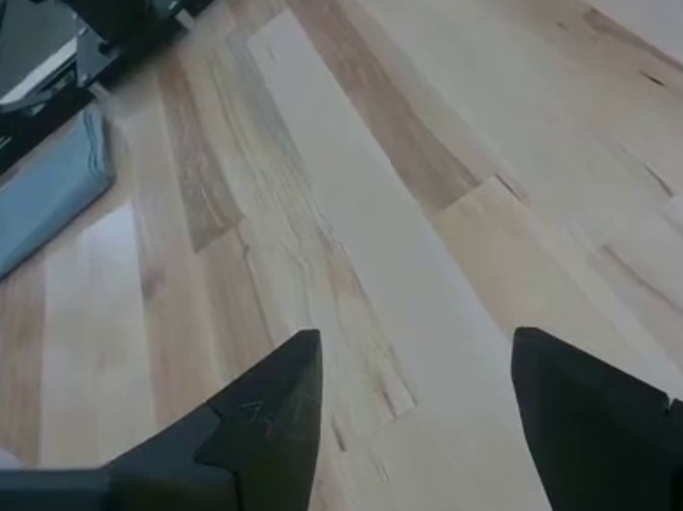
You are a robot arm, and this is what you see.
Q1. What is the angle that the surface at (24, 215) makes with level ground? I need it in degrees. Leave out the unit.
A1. 3

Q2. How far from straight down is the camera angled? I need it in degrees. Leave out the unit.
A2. 44

